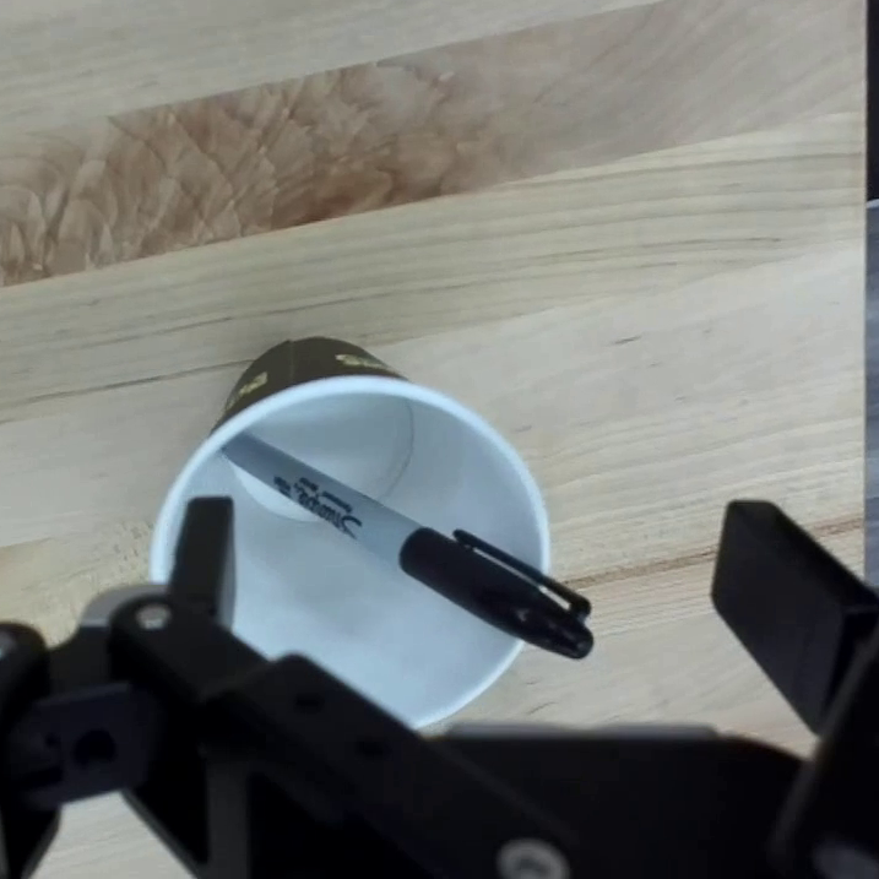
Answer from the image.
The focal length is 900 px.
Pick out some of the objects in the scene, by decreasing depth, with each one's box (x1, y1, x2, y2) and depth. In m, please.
white paper cup: [150, 337, 549, 727], 0.261 m
black marker pen: [223, 435, 593, 658], 0.196 m

